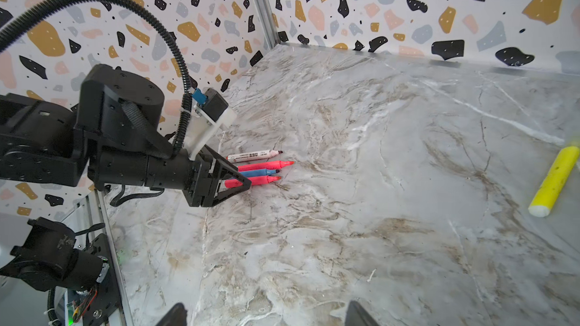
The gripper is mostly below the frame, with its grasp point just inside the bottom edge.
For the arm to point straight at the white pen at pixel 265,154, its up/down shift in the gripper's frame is 0.06 m down.
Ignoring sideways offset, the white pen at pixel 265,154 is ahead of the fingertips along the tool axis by 0.37 m.
